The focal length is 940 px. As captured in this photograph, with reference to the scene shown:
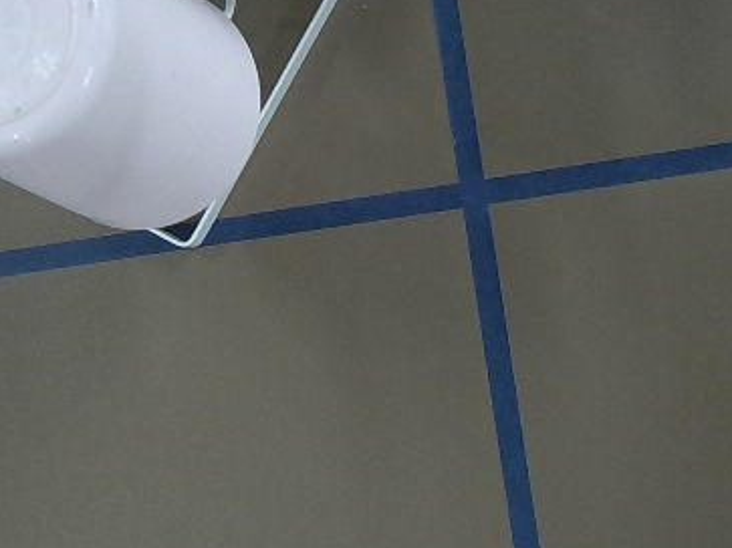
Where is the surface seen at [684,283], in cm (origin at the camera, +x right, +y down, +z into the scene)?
(12.2, 0.3, 35.8)

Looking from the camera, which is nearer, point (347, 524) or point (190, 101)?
point (190, 101)

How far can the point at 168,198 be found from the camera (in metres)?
0.264

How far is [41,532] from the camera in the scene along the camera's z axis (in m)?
0.374

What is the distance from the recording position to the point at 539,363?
36.1 cm

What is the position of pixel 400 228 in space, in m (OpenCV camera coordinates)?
(0.013, -0.018, 0.365)

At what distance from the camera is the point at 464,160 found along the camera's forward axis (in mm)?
363

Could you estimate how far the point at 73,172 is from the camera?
22.9 cm

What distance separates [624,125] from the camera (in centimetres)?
35.9

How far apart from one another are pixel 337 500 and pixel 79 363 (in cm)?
11.5

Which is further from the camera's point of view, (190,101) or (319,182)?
(319,182)

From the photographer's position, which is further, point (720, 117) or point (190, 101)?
point (720, 117)

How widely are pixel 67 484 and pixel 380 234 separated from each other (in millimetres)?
157

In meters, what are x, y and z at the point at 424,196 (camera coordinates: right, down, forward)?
(0.023, -0.030, 0.364)

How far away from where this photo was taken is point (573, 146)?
1.182ft

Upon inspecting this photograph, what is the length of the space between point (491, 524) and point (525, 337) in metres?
0.073

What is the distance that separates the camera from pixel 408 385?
1.197 feet

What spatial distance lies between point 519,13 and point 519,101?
0.035 meters

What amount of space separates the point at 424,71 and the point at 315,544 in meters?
0.189

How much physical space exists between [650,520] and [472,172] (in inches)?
5.90

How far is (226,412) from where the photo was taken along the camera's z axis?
0.370 m
